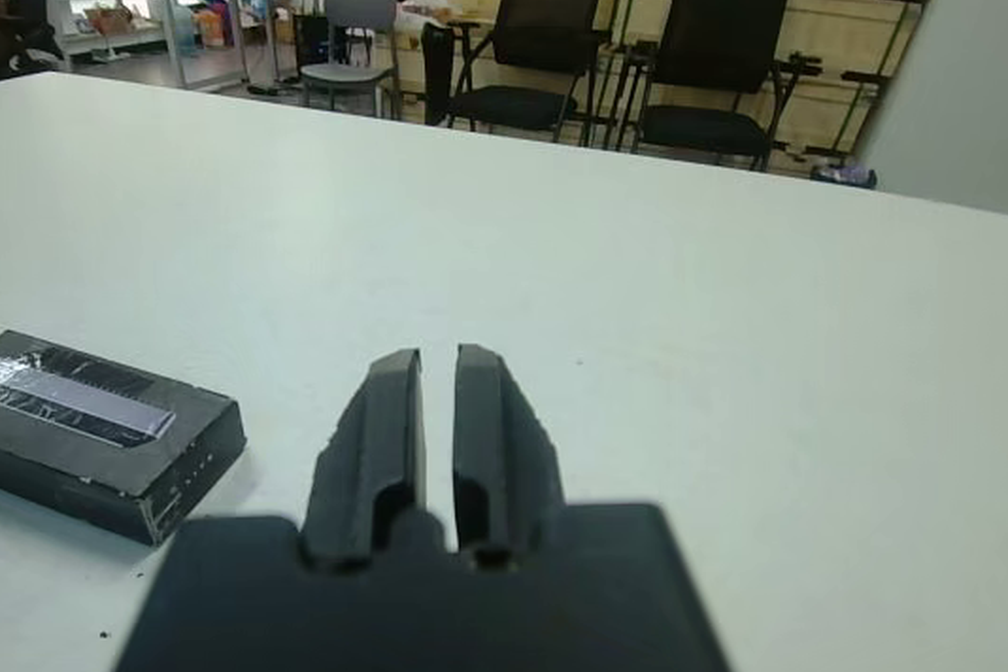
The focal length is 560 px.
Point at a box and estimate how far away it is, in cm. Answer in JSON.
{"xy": [67, 431], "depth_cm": 19.9}
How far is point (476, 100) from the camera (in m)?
2.284
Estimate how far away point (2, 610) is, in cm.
17.0
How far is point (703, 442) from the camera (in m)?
0.251
